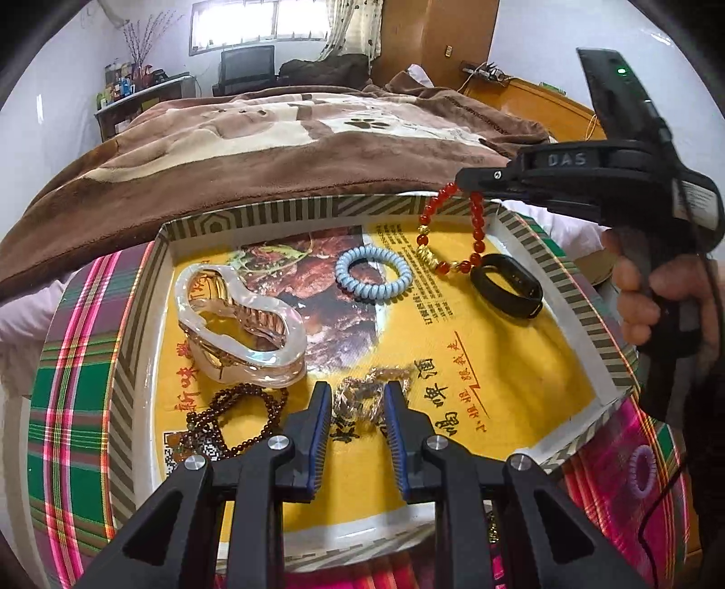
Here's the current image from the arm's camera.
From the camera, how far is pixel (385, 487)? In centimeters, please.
11.9cm
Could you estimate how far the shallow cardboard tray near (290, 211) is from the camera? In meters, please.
0.211m
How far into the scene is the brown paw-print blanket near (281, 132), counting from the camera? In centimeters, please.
54.2cm
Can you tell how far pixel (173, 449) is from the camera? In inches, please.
4.4in
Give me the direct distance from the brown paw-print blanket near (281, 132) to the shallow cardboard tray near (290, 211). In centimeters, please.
50.5cm
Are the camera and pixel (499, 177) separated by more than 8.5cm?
yes
